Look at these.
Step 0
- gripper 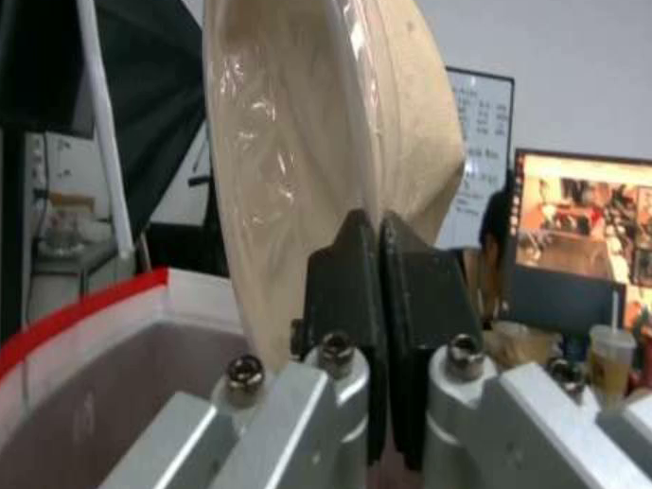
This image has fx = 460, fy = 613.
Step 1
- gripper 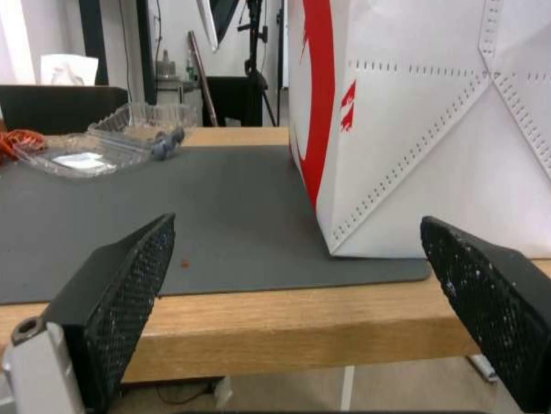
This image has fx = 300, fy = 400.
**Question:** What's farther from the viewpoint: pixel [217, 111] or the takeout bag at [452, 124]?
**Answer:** I'd go with pixel [217, 111].

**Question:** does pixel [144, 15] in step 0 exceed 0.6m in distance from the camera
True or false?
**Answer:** true

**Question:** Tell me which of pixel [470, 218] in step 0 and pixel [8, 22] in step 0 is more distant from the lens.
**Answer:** Pixel [470, 218] in step 0 lies farther out.

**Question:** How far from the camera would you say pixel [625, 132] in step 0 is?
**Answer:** 2.85m, roughly.

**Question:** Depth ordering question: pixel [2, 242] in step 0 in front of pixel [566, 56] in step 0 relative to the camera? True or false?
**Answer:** true

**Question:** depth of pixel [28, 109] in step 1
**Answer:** I'd say 0.62m.

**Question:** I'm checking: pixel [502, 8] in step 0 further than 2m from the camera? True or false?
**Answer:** true

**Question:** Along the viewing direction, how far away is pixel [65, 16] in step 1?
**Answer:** Looks like 0.80m.

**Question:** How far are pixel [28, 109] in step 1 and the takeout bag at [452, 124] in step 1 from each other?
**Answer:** 0.79m

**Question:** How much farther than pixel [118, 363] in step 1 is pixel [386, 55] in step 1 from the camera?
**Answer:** About 0.09m further away.

